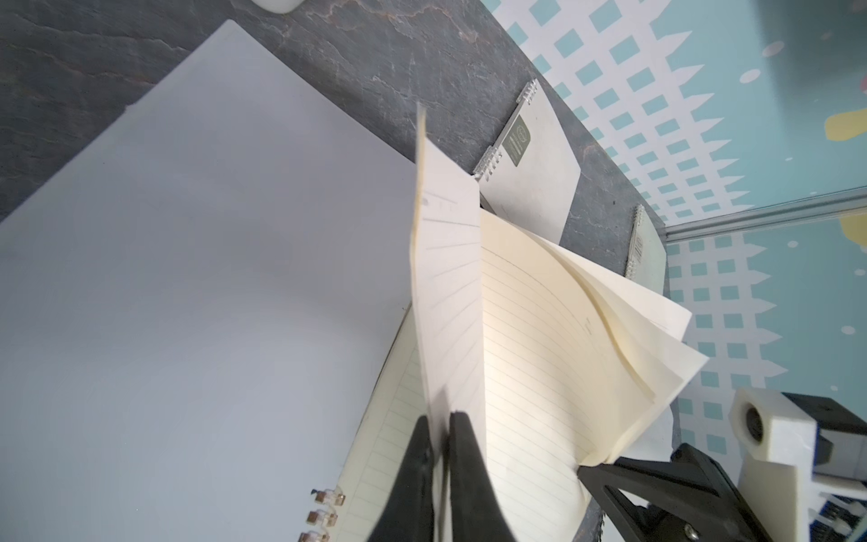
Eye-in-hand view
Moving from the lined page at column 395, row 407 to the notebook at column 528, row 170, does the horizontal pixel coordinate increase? yes
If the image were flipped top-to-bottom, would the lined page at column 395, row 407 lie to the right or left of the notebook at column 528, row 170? left
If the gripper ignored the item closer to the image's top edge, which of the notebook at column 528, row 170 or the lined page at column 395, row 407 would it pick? the lined page
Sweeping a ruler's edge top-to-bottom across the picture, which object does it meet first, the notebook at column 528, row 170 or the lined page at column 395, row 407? the notebook
